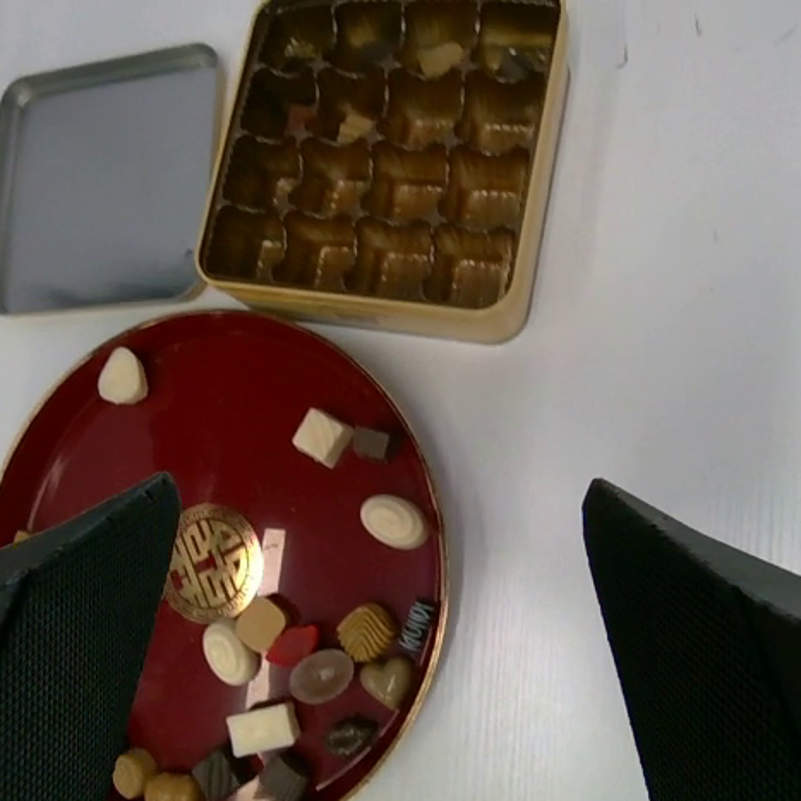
Input: Relative to where the hand is now, is the round red plate seen at (237, 378) left or right?
Output: I'd say left.
Input: gap between jaw tips and the square gold tin seen at (381, 180) (cm)? No need to be exact.
Output: Distance is 28 centimeters.
Input: Tell me the along-axis distance from the gripper's tips to the round red plate seen at (237, 378). Give it in cm. No need to be exact.
Output: Roughly 20 centimeters.
